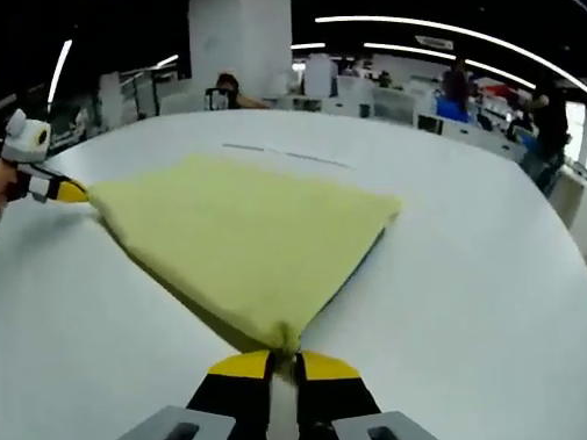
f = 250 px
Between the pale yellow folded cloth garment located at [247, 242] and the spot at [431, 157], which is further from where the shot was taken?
spot at [431, 157]
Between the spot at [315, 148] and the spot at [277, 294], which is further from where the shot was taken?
spot at [315, 148]
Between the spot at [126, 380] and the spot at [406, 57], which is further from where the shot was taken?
spot at [406, 57]
